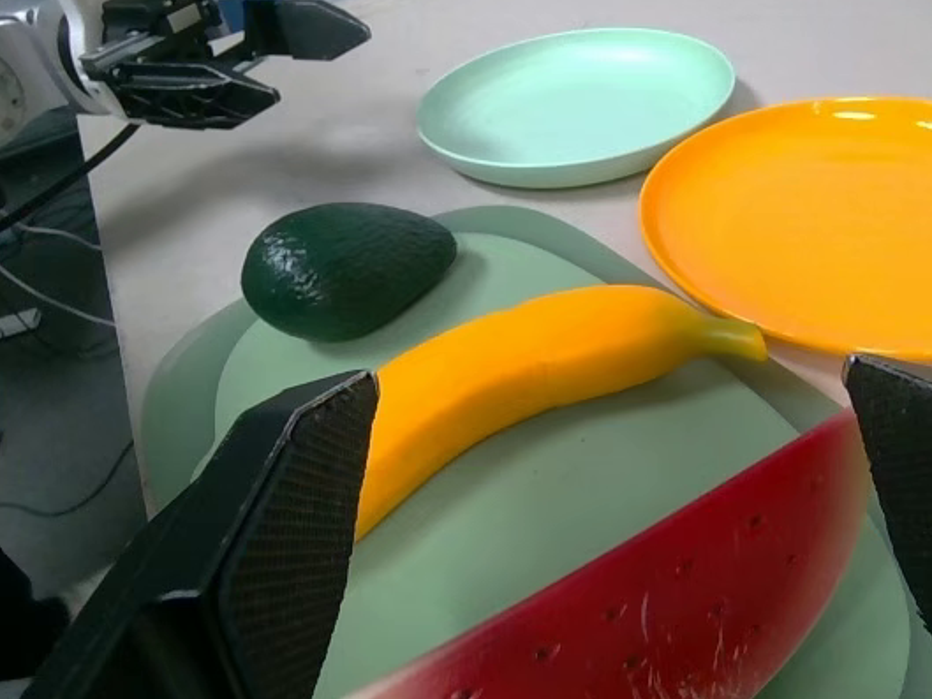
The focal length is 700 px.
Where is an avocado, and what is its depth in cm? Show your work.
Location: (339, 268)
Opposite edges: (242, 272), (444, 272)
Span in pixels = 444 − 242 = 202 px
Physical span ≈ 8.1 cm
Distance from the camera = focal length × physical span ÷ span in pixels = 700 × 8.1 ÷ 202 = 28.1 cm
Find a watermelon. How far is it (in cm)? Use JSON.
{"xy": [621, 664], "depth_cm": 14.0}
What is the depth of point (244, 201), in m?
0.408
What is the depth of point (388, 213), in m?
0.300
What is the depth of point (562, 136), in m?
0.415
